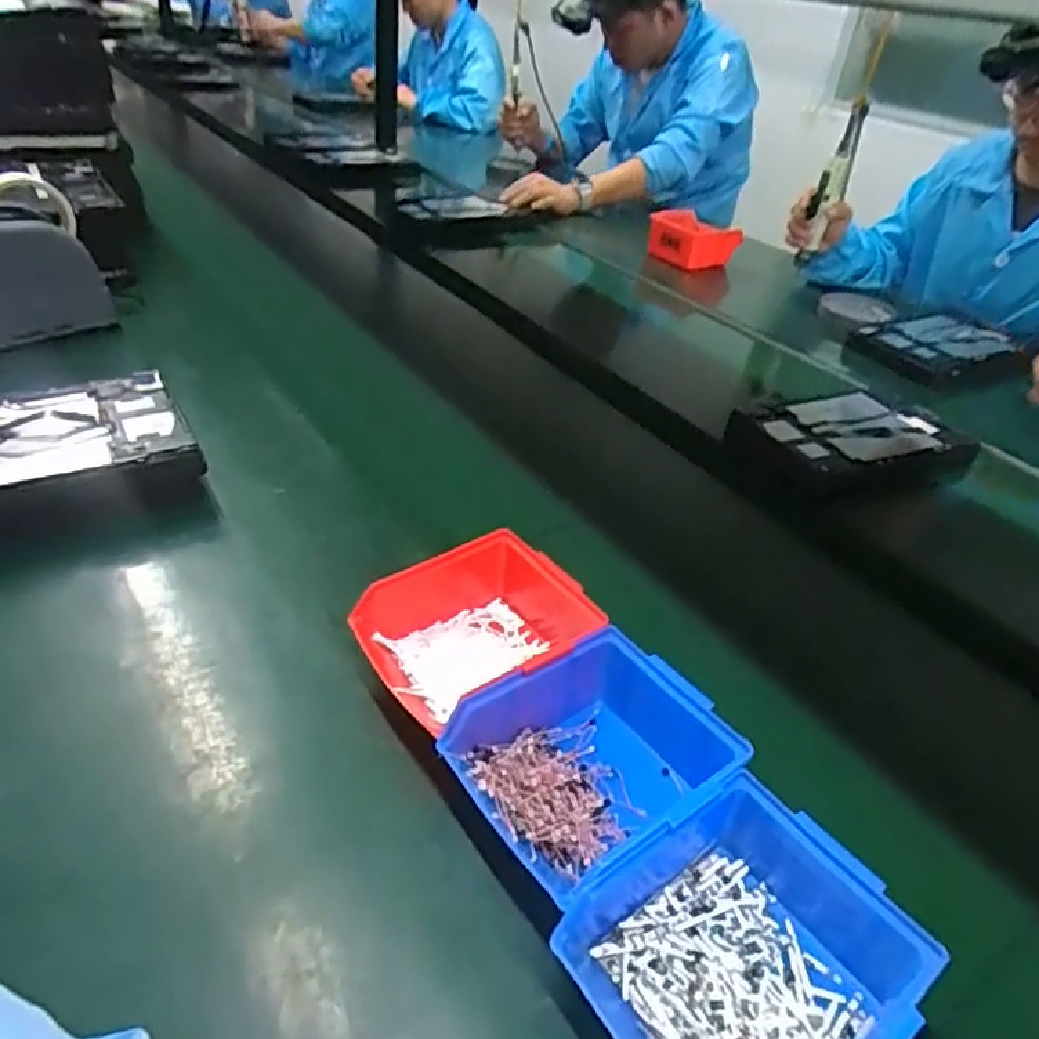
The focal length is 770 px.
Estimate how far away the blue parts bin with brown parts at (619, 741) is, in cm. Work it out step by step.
Edges: (491, 827), (681, 675)
True span ≈ 14.1 cm
Span in the image = √((681 − 491)² + (827 − 675)²) = 243 px
Depth = focal length × true span ÷ span in the image = 770 × 14.1 ÷ 243 = 44.7 cm
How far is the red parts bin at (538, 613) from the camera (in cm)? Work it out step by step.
Edges: (378, 679), (556, 563)
True span ≈ 14.5 cm
Span in the image = √((556 − 378)² + (679 − 563)²) = 212 px
Depth = focal length × true span ÷ span in the image = 770 × 14.5 ÷ 212 = 52.7 cm
